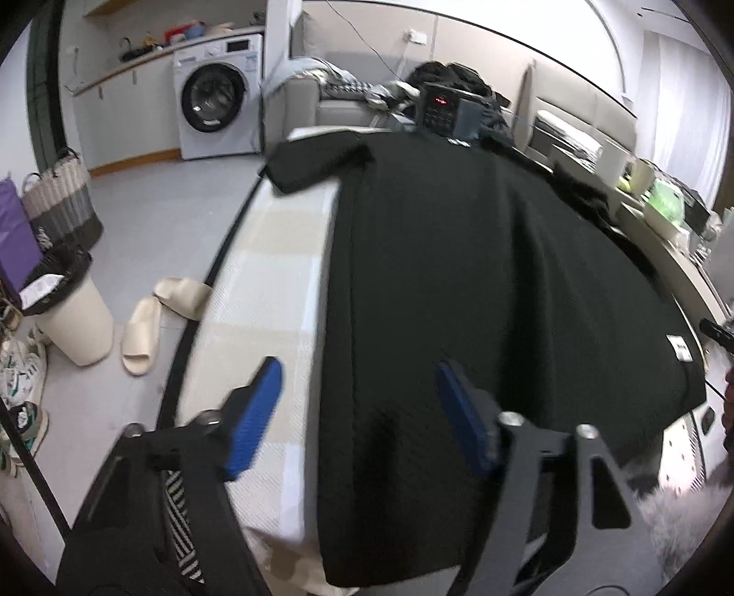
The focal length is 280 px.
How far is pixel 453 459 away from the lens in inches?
5.68

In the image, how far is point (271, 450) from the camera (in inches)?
5.48

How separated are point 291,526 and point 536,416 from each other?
17.6cm

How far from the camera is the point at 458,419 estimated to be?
0.088 meters

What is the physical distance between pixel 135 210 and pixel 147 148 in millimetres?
1043

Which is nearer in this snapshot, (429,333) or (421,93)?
(429,333)

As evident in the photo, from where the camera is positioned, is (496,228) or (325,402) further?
(496,228)

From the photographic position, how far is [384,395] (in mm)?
172

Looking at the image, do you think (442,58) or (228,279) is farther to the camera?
(442,58)

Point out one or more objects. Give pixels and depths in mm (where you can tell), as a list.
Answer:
- pale checked table cover (271, 294): 223 mm
- dark appliance (443, 108): 1020 mm
- white bin (74, 312)
- basket (60, 202)

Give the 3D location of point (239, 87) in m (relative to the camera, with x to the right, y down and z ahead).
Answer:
(-0.861, -1.464, 1.543)

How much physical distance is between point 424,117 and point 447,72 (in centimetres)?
124.0

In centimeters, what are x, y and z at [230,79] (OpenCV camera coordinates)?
(-93.4, -152.8, 148.6)

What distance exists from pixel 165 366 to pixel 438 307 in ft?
2.662

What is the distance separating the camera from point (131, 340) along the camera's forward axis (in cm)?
67.7

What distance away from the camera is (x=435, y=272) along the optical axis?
0.864 ft

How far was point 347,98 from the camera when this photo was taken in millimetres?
1646

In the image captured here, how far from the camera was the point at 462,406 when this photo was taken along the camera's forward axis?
8.6 centimetres
